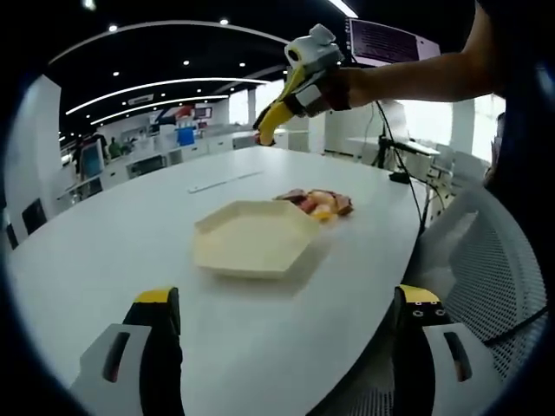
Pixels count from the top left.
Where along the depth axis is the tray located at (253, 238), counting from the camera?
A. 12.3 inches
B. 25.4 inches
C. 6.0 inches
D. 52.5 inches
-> A. 12.3 inches
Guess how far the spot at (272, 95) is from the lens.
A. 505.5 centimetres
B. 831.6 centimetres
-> A. 505.5 centimetres
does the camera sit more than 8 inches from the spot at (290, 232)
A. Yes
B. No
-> A. Yes
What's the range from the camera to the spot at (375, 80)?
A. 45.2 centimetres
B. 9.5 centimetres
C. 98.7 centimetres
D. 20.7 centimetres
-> D. 20.7 centimetres
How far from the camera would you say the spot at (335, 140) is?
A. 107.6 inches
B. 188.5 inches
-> B. 188.5 inches
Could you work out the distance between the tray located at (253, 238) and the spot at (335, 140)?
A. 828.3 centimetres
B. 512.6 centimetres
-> B. 512.6 centimetres
